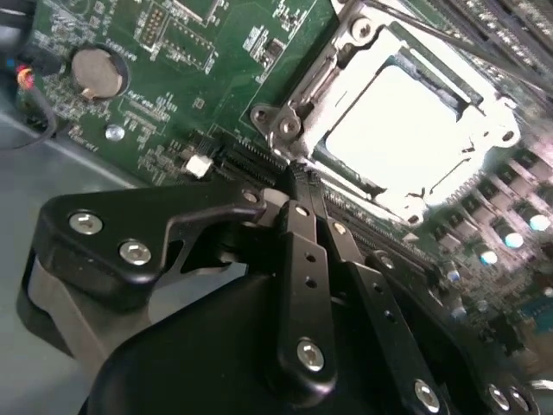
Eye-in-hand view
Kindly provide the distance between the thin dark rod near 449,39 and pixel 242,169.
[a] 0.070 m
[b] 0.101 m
[b]
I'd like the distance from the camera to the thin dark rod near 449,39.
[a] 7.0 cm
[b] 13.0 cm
[b]
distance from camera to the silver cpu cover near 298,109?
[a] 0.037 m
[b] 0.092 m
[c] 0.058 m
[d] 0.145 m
[d]
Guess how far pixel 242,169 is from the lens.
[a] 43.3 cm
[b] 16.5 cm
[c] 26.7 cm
[b]
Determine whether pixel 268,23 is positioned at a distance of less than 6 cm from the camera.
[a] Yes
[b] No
[b]
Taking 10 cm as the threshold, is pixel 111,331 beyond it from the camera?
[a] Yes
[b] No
[b]
